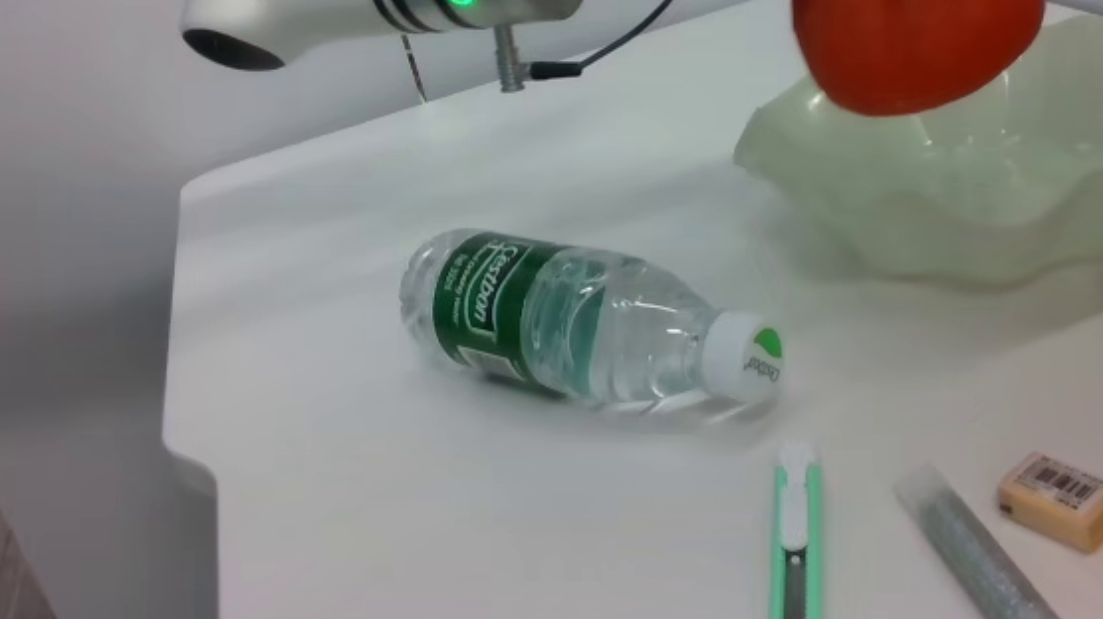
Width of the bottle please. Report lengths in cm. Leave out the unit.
6.2
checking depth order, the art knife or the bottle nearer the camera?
art knife
